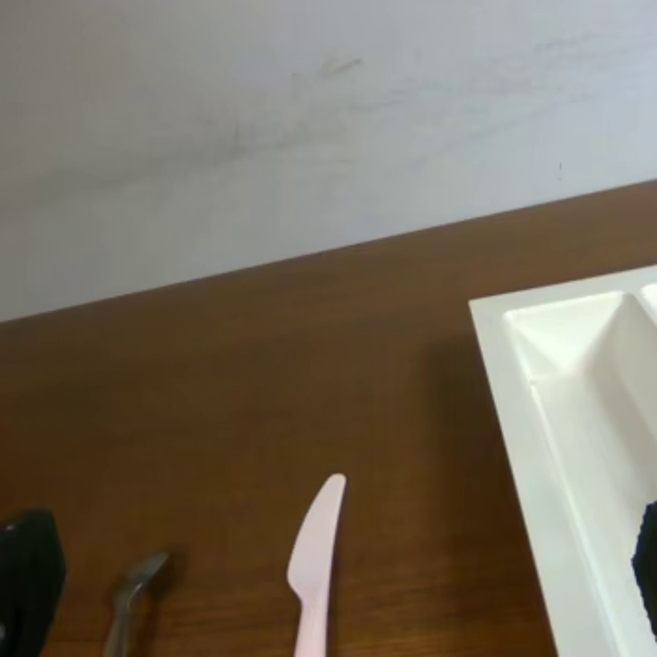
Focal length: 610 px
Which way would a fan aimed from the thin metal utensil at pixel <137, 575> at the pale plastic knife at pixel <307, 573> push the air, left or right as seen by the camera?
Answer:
right
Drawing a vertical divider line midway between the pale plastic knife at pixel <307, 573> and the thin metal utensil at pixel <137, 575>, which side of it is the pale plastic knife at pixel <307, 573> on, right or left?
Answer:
right
